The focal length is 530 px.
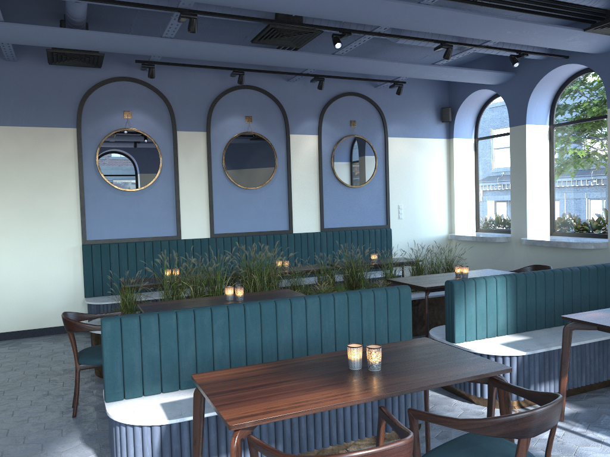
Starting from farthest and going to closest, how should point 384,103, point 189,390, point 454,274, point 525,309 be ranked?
point 384,103, point 454,274, point 525,309, point 189,390

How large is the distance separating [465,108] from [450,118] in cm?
31

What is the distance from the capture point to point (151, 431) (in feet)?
9.44

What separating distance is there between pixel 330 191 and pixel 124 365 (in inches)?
223

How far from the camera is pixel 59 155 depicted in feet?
22.4

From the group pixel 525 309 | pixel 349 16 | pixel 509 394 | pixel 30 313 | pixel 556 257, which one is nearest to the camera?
pixel 509 394

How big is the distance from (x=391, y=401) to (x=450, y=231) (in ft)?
21.1

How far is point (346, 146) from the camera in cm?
854

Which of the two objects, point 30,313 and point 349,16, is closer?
point 349,16

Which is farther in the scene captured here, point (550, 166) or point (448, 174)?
point (448, 174)

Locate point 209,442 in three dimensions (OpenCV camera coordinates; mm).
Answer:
(-536, 1207, 2978)

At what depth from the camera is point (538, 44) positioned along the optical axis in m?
6.21

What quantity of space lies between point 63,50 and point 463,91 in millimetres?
6231

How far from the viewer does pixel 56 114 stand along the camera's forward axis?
681 centimetres

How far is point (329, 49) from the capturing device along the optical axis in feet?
25.9

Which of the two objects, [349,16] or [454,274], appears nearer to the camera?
[349,16]

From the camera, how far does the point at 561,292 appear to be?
4649 mm

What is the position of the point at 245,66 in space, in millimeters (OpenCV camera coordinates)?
(-886, -2402, 7818)

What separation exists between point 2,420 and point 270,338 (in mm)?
2283

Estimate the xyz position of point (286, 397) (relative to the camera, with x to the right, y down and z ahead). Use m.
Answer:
(-0.08, 0.74, 2.30)

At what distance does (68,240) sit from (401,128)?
5.48m

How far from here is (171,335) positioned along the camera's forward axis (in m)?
3.27

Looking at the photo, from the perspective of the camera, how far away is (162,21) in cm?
650
